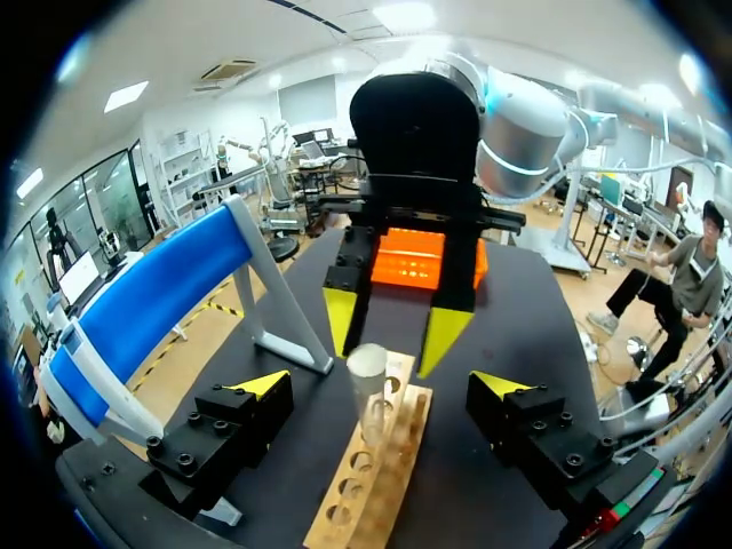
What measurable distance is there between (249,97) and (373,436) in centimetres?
640.3

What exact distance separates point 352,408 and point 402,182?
0.293m

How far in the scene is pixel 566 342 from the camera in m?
0.354

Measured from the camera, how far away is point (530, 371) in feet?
1.062

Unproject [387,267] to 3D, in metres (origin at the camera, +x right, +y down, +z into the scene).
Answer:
(0.019, -0.039, 0.494)

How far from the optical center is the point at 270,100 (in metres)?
4.296

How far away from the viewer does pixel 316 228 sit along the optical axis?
250.5 centimetres

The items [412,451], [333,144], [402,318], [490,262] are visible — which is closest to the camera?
[412,451]

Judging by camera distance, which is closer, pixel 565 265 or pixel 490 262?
pixel 490 262

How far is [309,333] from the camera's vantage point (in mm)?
323

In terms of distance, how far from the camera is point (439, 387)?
0.326 metres

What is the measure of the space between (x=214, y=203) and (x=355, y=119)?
498.6cm

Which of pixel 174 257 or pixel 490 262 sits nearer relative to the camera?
pixel 174 257

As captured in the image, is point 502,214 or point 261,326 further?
point 261,326

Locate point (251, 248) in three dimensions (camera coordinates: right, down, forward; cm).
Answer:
(-14.1, -4.2, 24.2)

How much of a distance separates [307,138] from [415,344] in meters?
5.801

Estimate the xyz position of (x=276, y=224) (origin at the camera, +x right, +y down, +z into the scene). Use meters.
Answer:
(-1.156, -0.704, 2.534)

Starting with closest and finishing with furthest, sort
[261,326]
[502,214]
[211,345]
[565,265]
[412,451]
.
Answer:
[502,214]
[412,451]
[261,326]
[211,345]
[565,265]

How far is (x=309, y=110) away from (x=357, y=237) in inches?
243.20

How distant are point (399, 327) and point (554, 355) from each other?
29.4 cm

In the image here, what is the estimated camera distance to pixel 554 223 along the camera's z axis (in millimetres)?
2676

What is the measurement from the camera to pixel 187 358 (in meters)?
1.259

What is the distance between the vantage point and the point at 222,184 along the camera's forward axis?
2404 millimetres
